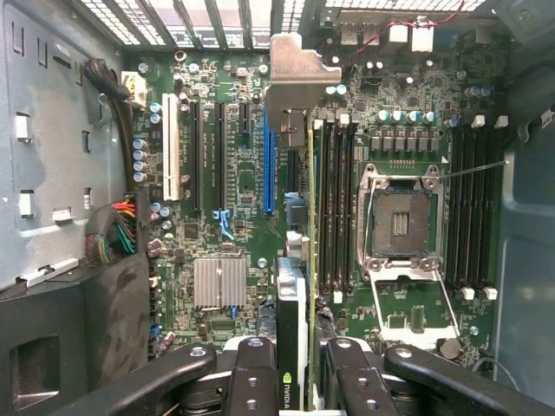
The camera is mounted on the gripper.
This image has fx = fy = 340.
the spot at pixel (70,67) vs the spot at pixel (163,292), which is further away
spot at pixel (163,292)

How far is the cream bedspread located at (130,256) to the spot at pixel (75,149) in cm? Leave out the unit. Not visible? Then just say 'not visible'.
not visible

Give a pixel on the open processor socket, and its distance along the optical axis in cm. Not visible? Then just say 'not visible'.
(401,222), 29.9 centimeters

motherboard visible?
yes

